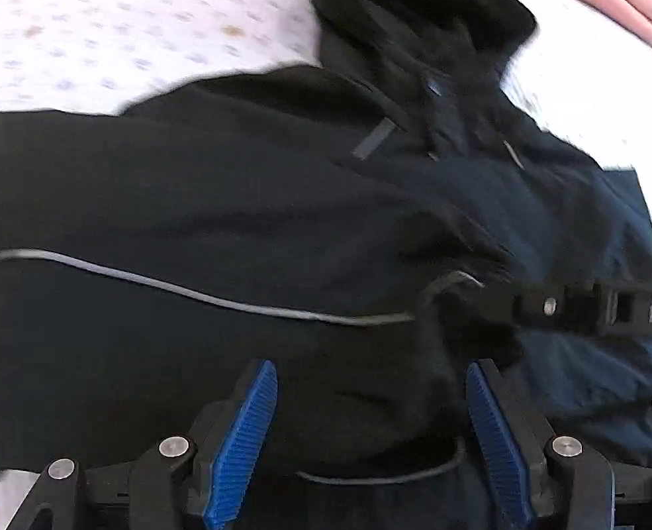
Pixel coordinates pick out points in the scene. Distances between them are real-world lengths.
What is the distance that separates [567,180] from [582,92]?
0.923 ft

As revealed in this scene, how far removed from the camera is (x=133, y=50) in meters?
0.285

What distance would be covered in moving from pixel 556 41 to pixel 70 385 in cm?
77.5

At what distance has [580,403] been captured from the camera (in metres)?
0.235

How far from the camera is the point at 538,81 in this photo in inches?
17.43

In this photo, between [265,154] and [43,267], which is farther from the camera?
[265,154]

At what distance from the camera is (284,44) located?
1.084 feet

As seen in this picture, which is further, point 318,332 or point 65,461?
point 318,332

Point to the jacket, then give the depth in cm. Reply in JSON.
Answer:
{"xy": [225, 218], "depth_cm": 21.5}

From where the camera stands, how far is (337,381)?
200 mm

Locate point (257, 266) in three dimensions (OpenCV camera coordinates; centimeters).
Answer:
(-3.6, 0.1, 21.4)

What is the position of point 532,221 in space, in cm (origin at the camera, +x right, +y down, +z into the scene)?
(16.0, -3.4, 29.0)

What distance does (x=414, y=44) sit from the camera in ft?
1.112

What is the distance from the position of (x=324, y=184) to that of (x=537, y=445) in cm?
18.8

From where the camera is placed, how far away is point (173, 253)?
203 millimetres

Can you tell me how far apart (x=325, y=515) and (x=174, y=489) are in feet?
0.448

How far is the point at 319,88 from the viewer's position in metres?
0.273
